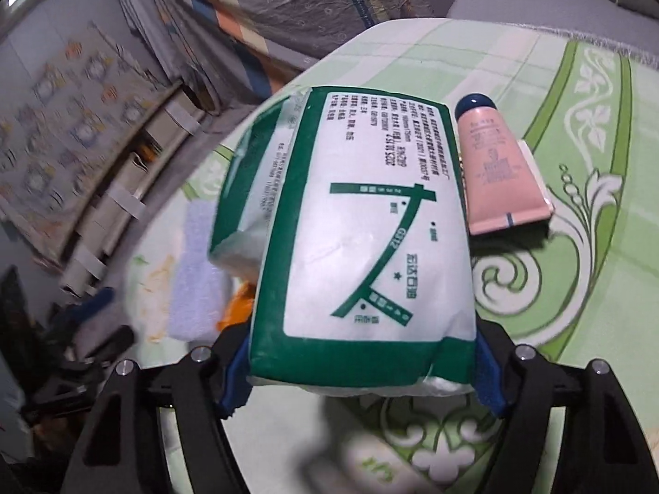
Operator: At what distance from the camera does the pink tube at x=499, y=168 appear (inches)?
Robot: 6.4
Operator: The pink tube at x=499, y=168 to the green-and-white tissue pack at x=362, y=233, how far (inches)?
Robot: 4.6
Operator: Is the green-and-white tissue pack at x=362, y=233 small enough across to fit a 1.5 inches opening? (yes/no)
Robot: No
